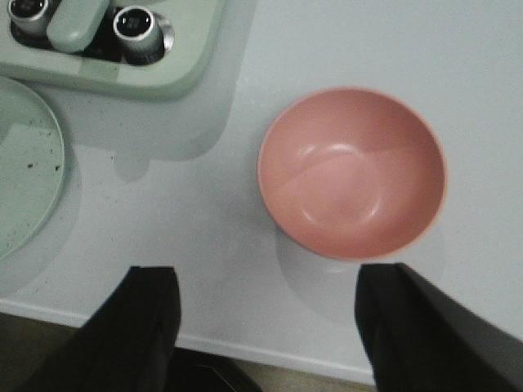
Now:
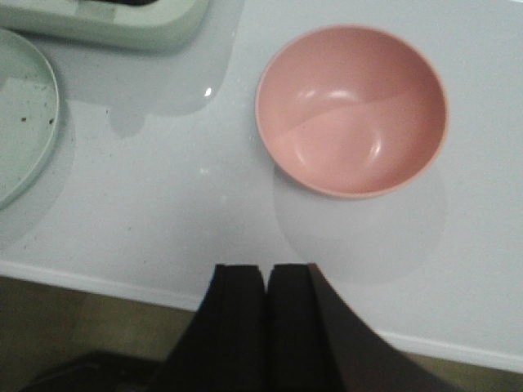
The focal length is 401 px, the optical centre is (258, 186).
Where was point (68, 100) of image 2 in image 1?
[73, 146]
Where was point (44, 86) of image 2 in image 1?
[49, 132]
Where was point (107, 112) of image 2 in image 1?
[112, 157]
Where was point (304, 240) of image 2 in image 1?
[302, 290]
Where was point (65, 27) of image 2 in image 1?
[69, 82]
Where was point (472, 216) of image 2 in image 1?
[465, 268]
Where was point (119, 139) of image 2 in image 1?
[124, 185]
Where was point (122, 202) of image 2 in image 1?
[128, 250]
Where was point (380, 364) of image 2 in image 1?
on the gripper
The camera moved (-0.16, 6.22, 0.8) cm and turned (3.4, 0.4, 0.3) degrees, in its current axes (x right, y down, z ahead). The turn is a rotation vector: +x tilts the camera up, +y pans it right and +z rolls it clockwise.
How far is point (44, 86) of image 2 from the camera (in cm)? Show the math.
Same point in image 1: (49, 132)
Lens distortion: small
Corrected for the turn = (49, 132) rotated by (-3.4, -0.4, -0.3) degrees = (47, 157)
Shift in y = 157 - 86 = 71 px
Pixels from centre = 157 - 186 = -29 px
Depth = (focal length * move down - pixels from centre * move ahead) / shift = (401 * 6.22 - (-29) * 0.8) / 71 = (2494.22 - (-23.2)) / 71 = 2517.42 / 71 = 35.5 cm
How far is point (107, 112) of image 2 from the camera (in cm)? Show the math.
Same point in image 1: (112, 157)
Lens distortion: small
Corrected for the turn = (112, 157) rotated by (-3.4, -0.4, -0.3) degrees = (109, 182)
Shift in y = 182 - 112 = 70 px
Pixels from centre = 182 - 186 = -4 px
Depth = (focal length * move down - pixels from centre * move ahead) / shift = (401 * 6.22 - (-4) * 0.8) / 70 = (2494.22 - (-3.2)) / 70 = 2497.42 / 70 = 35.7 cm
